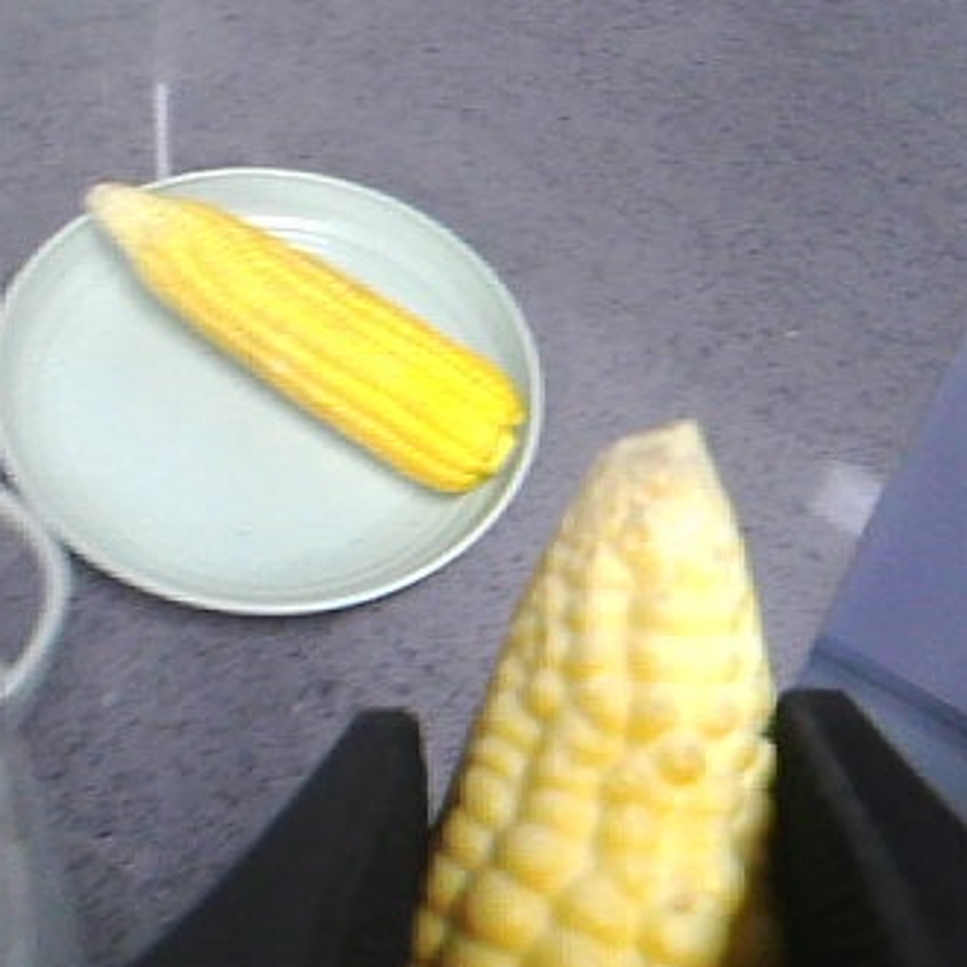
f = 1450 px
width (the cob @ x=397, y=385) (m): 0.046
